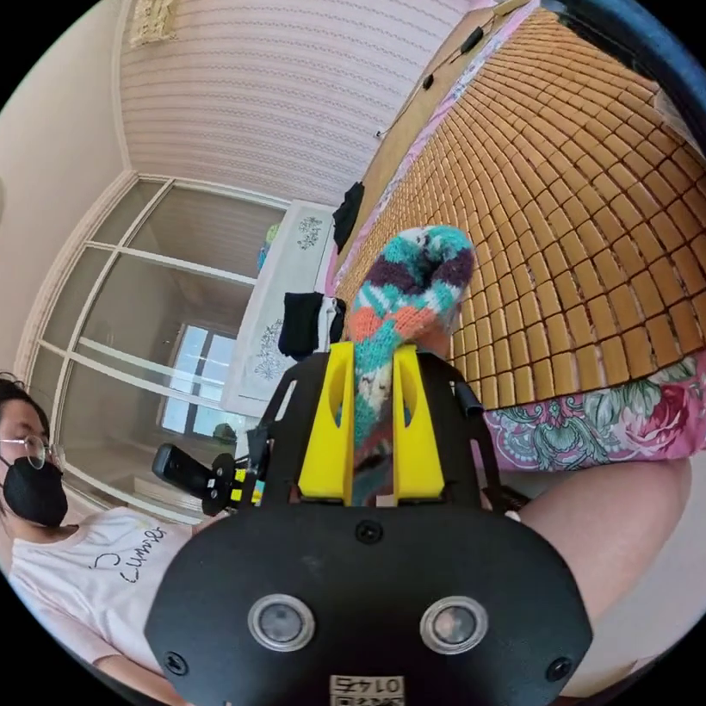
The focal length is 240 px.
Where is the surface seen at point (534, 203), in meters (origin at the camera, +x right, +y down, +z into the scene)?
(0.240, -0.199, 0.225)

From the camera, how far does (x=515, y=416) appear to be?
0.229m

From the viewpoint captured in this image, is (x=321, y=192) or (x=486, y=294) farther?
(x=321, y=192)

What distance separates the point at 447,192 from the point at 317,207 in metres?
2.029

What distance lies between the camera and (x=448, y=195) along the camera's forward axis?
44.7 centimetres

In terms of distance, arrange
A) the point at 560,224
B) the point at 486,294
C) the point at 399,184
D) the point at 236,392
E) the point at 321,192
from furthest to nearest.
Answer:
the point at 321,192 > the point at 236,392 > the point at 399,184 > the point at 486,294 > the point at 560,224

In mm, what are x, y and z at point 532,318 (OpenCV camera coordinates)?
(203, -37, 224)

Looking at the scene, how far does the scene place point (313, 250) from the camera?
6.371 ft

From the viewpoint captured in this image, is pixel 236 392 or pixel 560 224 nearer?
pixel 560 224

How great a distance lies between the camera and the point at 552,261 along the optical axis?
0.201 m

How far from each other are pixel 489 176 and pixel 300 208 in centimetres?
217.0

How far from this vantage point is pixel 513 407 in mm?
233

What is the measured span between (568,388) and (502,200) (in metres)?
0.300

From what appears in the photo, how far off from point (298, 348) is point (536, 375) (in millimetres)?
1024

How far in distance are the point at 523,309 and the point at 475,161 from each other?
0.370 meters

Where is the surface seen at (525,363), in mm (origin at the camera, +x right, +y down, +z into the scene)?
(191, 14, 225)

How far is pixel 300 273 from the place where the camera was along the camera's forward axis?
185.6 cm

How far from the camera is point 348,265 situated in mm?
1379

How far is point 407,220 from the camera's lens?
0.655 m

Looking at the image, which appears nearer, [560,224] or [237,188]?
[560,224]

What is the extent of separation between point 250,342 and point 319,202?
1.575m

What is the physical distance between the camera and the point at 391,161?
1029 mm

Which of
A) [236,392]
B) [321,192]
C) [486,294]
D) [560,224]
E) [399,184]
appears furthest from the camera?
[321,192]
